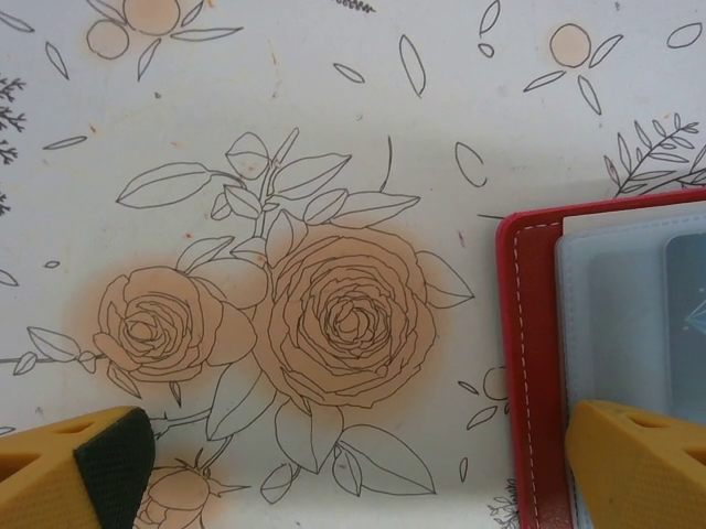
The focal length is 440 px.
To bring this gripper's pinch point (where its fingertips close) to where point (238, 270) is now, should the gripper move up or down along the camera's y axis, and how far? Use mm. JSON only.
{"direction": "up", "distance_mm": 34}

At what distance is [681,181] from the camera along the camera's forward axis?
9.7 cm

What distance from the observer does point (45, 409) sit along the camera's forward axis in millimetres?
95

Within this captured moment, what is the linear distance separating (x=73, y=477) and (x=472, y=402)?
0.08 m

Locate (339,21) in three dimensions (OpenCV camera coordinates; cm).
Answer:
(-0.2, -5.2, 9.2)

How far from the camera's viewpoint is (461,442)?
3.93 inches

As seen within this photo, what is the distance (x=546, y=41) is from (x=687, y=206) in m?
0.05

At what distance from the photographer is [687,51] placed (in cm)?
9.5

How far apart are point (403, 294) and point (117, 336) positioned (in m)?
0.06

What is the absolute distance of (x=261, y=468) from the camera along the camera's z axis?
0.322 ft

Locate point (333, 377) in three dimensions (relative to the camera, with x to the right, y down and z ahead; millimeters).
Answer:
(-3, 25, 97)

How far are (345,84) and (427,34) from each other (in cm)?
2.1

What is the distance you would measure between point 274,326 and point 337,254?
21 millimetres

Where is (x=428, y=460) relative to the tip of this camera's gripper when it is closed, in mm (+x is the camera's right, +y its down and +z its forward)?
(17, 10, 6)

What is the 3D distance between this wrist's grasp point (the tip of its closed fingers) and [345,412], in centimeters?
0.5

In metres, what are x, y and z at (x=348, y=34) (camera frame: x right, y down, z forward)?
(0.000, -0.049, 0.092)

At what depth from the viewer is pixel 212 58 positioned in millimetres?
91

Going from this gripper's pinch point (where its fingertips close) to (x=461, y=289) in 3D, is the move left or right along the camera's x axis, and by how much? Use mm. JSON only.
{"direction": "right", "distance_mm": 23}

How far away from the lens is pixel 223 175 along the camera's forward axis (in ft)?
0.31

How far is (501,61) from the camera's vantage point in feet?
0.31

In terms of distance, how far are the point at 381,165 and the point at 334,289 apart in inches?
1.13

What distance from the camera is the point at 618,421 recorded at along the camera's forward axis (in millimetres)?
78
